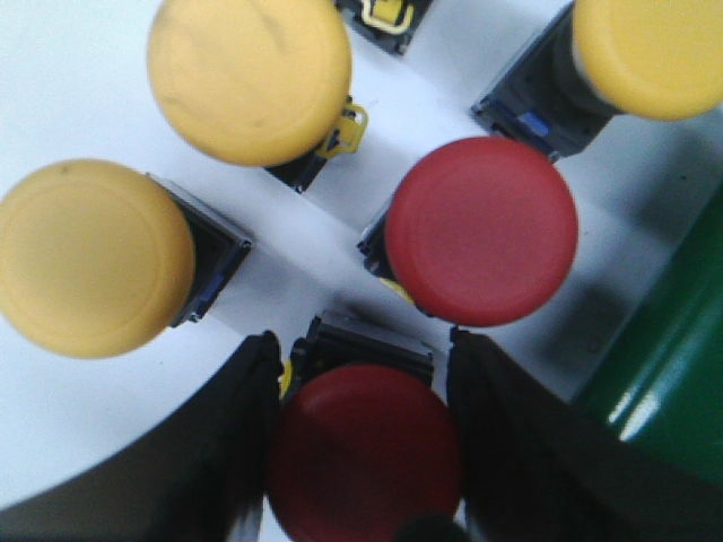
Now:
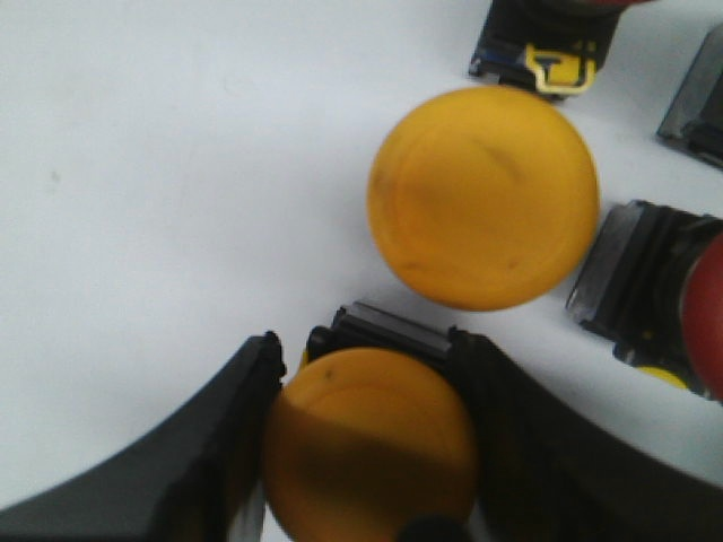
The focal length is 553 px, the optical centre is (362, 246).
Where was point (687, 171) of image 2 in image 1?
hidden
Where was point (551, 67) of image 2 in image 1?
[377, 2]
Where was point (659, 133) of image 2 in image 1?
[472, 108]
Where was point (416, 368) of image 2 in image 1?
[157, 197]
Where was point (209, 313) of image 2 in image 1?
[17, 158]
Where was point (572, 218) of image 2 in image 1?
[318, 96]
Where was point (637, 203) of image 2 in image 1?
hidden
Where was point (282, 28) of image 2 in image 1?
out of view
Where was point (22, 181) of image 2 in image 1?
out of view
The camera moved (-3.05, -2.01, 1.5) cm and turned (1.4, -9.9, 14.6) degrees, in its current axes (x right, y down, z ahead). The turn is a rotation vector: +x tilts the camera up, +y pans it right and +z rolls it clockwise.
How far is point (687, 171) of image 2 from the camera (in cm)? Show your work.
Same point in image 1: hidden, so can't triangulate
Estimated depth ≈ 15.9 cm
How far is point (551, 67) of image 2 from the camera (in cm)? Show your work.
Same point in image 1: (377, 2)
Lens distortion: small
Without the rotation = (377, 2) rotated by (-1.4, 9.9, -14.6) degrees = (411, 8)
Disparity in x = 411 - 551 = -140 px
Pixels from centre = 411 - 362 = 49 px
Depth = (focal length × move right - pixels from centre × move ahead) / disparity = (553 × (-3.05) - 49 × 1.5) / (-140) = (-1686.65 - 73.5) / (-140) = -1760.15 / (-140) = 12.6 cm
